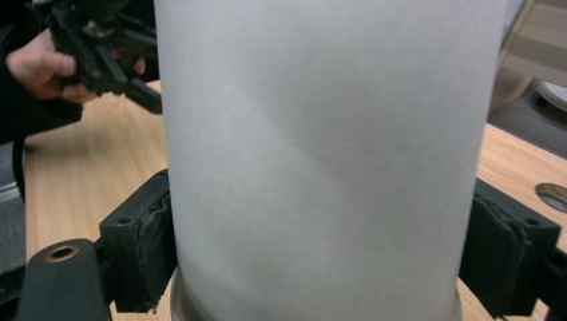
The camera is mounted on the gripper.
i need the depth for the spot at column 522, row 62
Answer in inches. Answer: 47 inches
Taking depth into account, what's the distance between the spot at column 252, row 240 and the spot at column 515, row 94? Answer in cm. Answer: 203 centimetres
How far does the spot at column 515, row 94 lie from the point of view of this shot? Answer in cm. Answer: 158 centimetres
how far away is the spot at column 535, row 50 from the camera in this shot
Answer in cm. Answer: 115 centimetres
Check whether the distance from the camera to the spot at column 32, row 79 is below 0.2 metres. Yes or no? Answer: no
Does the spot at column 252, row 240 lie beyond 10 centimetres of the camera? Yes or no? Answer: no
